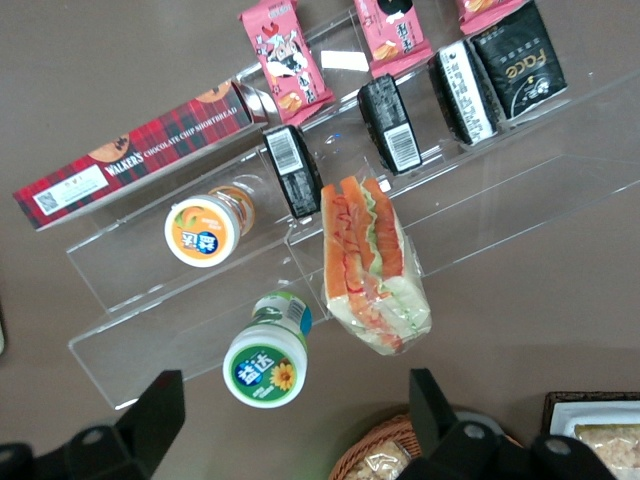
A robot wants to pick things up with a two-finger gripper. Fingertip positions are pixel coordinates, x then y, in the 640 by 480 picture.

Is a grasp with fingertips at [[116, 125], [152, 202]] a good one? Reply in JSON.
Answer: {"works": true}

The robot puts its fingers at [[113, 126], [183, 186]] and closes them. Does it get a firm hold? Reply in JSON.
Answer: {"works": true}

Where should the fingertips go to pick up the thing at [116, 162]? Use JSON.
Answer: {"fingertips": [[128, 128], [160, 188]]}

